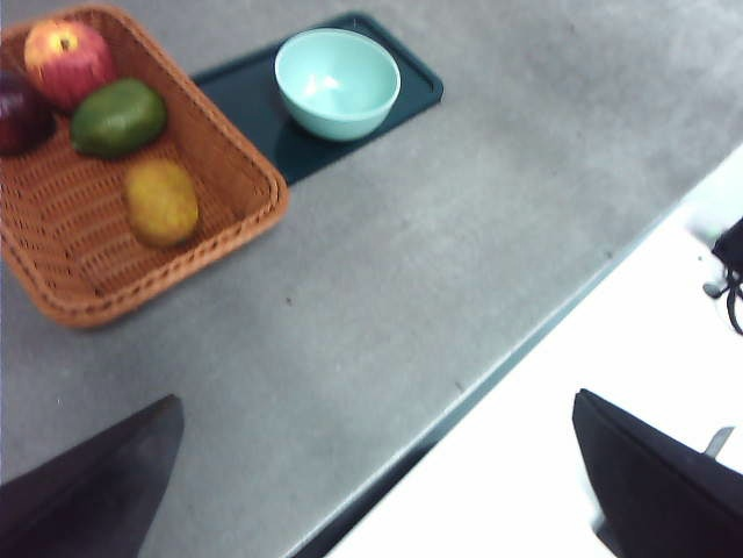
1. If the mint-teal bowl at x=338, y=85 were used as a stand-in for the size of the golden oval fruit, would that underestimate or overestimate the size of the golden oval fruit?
overestimate
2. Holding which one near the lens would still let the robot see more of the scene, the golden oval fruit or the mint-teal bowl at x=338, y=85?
the golden oval fruit
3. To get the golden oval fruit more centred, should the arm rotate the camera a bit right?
no
